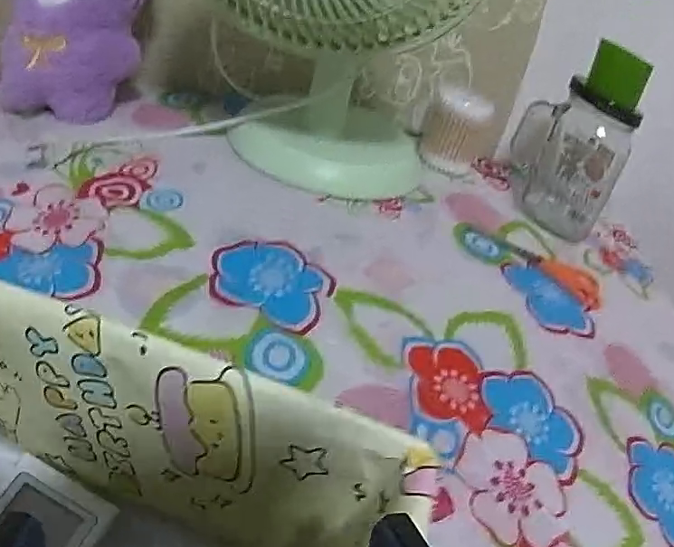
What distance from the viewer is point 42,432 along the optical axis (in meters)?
0.170

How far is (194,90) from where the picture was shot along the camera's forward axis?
1.798 ft

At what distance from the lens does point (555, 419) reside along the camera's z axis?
12.17 inches

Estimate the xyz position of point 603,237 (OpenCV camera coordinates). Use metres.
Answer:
(0.283, -0.049, 0.542)

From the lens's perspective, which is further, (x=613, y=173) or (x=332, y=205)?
(x=613, y=173)

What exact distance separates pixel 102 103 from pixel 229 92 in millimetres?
145

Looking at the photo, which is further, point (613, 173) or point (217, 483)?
point (613, 173)

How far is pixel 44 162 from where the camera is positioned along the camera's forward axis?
0.384 metres

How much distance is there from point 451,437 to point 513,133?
16.25 inches

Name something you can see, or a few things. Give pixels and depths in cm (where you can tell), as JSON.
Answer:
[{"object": "purple plush toy", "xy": [75, 12], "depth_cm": 40.1}, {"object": "box", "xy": [175, 419], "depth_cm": 15.1}, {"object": "cotton-swab tub", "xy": [460, 125], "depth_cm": 50.4}, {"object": "glass jar mug", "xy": [577, 165]}, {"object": "remote", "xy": [69, 523], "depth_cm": 16.3}]

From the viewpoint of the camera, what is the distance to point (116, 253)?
31.8 cm

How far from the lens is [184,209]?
1.223ft

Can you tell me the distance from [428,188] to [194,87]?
261 mm

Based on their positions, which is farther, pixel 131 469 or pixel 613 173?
pixel 613 173

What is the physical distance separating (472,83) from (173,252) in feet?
1.264

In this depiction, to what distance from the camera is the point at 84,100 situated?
43.8 cm

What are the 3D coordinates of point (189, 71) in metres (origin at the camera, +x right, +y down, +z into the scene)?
(-0.141, -0.214, 0.541)

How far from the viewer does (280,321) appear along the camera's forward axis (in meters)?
0.309
